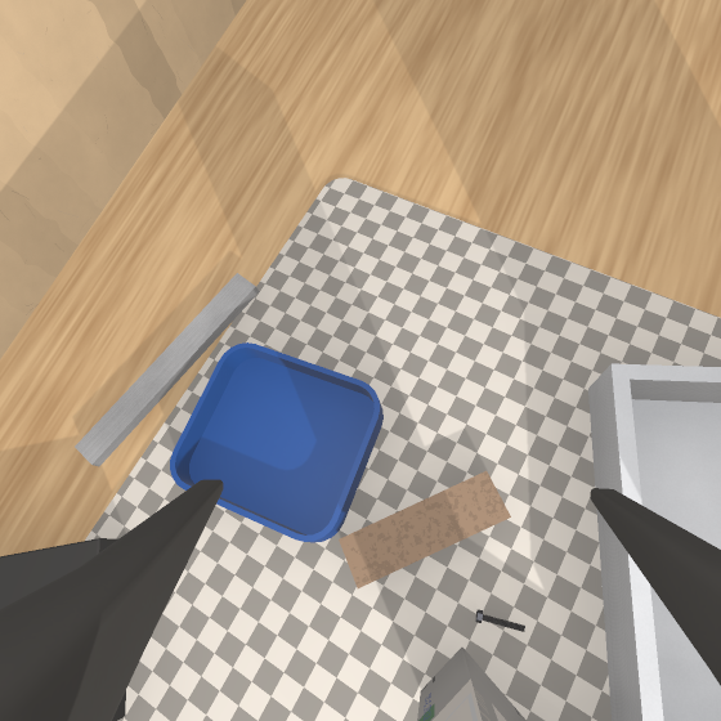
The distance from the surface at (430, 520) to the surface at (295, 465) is 2.9 inches.
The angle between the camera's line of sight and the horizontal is 68 degrees.
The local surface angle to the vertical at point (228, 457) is 90 degrees.
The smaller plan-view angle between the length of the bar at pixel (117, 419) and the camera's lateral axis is 51 degrees.
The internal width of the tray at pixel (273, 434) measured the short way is 3.0 inches.
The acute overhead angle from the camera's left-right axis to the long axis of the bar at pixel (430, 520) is 23 degrees.
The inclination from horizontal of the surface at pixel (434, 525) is 0 degrees.
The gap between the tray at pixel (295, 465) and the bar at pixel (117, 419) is 0.8 inches.
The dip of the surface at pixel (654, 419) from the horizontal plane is 0 degrees.
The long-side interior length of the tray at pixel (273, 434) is 3.4 inches.
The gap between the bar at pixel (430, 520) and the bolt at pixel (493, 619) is 1.1 inches.
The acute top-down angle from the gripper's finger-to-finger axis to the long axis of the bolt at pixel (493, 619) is 12 degrees.
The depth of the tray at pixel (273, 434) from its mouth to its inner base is 0.6 inches.
